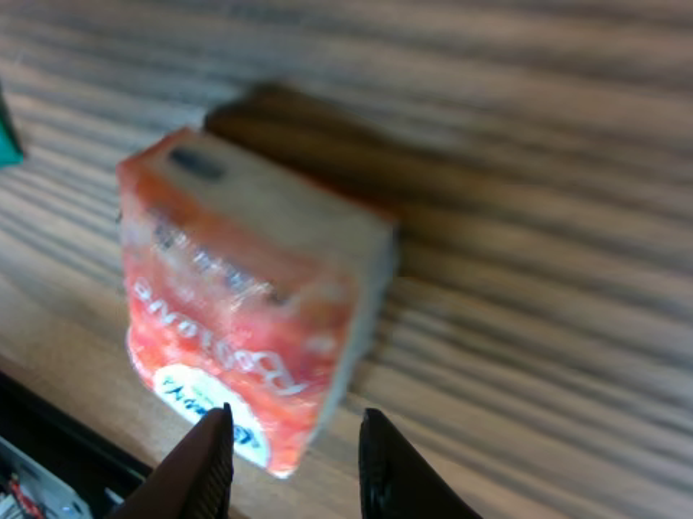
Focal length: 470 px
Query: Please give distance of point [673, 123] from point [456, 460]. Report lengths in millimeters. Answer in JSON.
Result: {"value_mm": 89}
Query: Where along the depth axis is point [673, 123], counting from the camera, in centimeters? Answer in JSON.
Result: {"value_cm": 7.0}
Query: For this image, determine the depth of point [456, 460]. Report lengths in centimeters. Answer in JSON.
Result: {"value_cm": 12.2}
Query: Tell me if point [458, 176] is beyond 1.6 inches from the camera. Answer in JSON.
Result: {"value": true}
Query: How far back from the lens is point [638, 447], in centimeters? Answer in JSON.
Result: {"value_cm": 9.8}
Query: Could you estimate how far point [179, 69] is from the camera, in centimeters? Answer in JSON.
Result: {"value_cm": 9.8}
